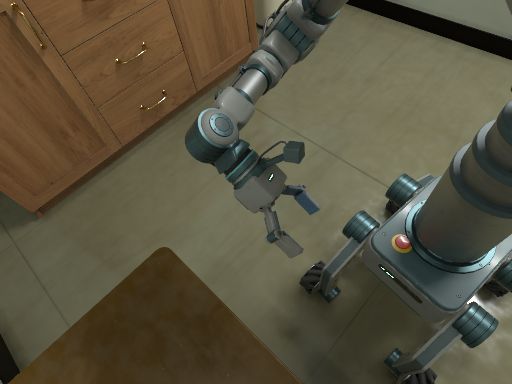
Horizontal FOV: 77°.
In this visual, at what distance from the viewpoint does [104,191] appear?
145.1cm

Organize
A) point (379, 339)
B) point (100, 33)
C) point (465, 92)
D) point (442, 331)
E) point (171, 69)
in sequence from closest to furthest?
point (442, 331), point (379, 339), point (100, 33), point (171, 69), point (465, 92)

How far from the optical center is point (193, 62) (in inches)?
59.89

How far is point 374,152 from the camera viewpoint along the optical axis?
1413mm

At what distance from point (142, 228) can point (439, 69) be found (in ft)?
5.38

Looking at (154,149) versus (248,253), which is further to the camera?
(154,149)

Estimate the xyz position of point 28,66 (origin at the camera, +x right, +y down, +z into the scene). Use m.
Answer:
(-0.741, -0.409, 1.050)

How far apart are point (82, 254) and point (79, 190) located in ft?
1.09

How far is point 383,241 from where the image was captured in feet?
2.55

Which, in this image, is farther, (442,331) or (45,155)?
(45,155)

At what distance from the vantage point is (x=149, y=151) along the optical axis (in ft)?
5.10

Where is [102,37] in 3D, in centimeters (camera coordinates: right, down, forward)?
(-55.2, -55.6, 116.1)

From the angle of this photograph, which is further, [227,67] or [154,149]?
[227,67]

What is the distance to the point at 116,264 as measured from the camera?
125.3cm

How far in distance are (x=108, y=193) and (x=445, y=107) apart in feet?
5.25

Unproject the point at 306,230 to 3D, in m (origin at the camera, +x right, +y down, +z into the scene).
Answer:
(0.195, 0.149, 1.247)

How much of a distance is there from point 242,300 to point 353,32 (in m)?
1.65

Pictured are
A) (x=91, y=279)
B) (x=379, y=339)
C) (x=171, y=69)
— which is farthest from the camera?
(x=171, y=69)

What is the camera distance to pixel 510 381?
0.93m

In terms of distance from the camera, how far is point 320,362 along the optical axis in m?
1.00

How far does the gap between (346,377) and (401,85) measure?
1.35 metres

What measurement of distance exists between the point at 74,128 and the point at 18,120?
193mm

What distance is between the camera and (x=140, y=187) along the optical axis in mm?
1443
